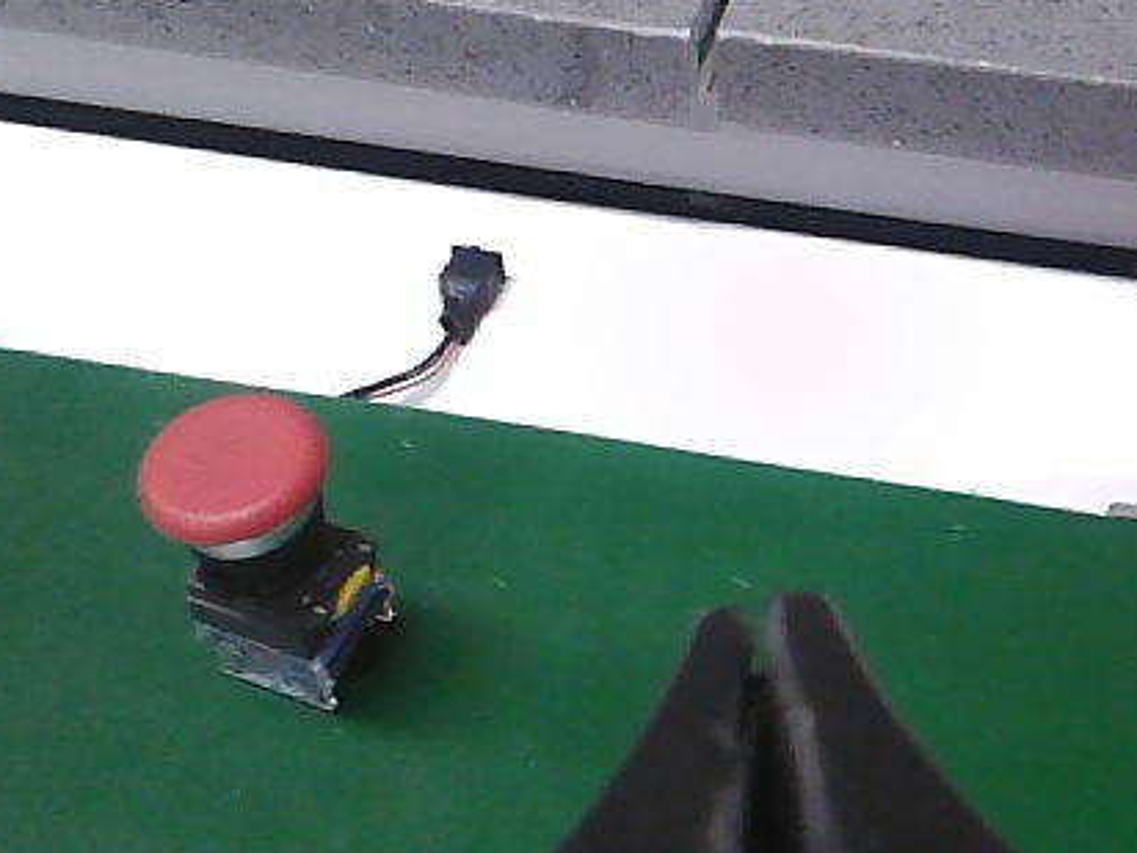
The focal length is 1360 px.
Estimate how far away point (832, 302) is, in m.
0.522
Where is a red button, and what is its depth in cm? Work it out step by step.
Pixel: (235, 467)
Edge pixels: (142, 470), (324, 470)
Apparent size = 324 - 142 = 182 px
True size ≈ 3.6 cm
Depth = focal length * true size / apparent size = 1360 * 3.6 / 182 = 26.9 cm
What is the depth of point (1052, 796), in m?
0.314
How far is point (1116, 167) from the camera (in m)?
0.487
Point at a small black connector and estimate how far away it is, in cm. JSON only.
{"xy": [473, 274], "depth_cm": 51.2}
